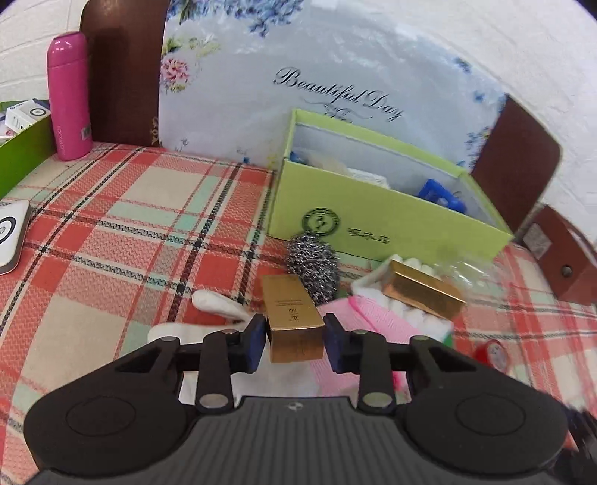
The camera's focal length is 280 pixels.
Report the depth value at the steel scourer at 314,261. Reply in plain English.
8.8 inches.
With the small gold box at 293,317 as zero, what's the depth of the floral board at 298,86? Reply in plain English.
6.6 inches more distance.
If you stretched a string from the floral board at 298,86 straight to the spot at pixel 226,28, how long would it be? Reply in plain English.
Just about 4.8 inches.
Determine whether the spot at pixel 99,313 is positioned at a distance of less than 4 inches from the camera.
No
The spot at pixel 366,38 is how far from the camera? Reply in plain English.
Maybe 10.1 inches.
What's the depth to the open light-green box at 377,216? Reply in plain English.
Its depth is about 9.8 inches.
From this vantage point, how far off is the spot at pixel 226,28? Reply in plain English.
It's roughly 9.7 inches from the lens.
